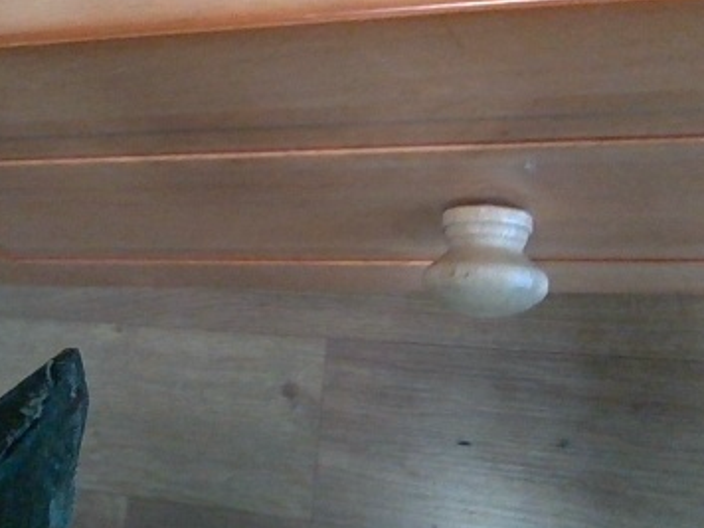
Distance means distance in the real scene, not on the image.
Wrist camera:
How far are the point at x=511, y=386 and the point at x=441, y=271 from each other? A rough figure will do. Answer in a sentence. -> distance from the point at x=511, y=386 to the point at x=441, y=271 is roughly 35 centimetres
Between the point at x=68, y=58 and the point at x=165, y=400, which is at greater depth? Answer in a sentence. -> Ranking the point at x=68, y=58 and the point at x=165, y=400 by depth, the farther comes out as the point at x=165, y=400.
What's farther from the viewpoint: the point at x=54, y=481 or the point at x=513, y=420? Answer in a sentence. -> Comparing the point at x=513, y=420 and the point at x=54, y=481, the more distant object is the point at x=513, y=420.
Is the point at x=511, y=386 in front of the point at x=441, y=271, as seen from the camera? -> Nope.
